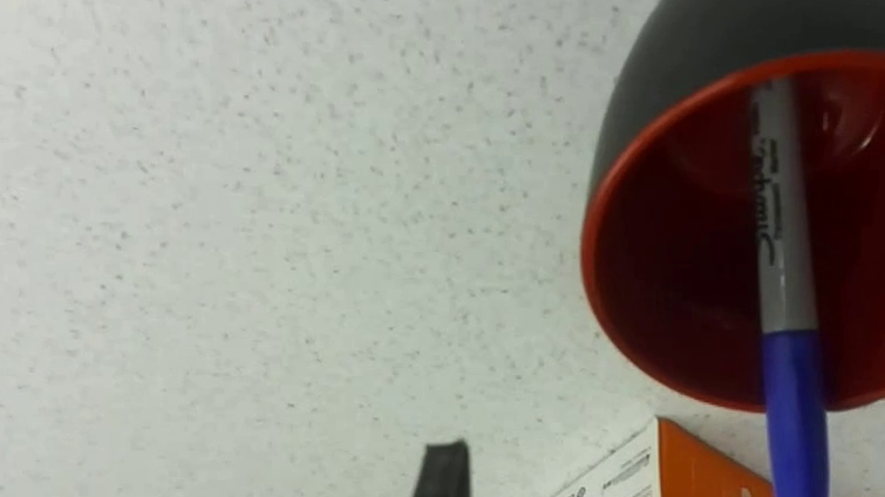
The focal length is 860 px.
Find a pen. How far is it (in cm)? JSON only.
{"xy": [797, 448], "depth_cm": 18.5}
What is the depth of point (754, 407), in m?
0.202
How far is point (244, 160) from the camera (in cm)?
27.6
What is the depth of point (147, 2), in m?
0.243
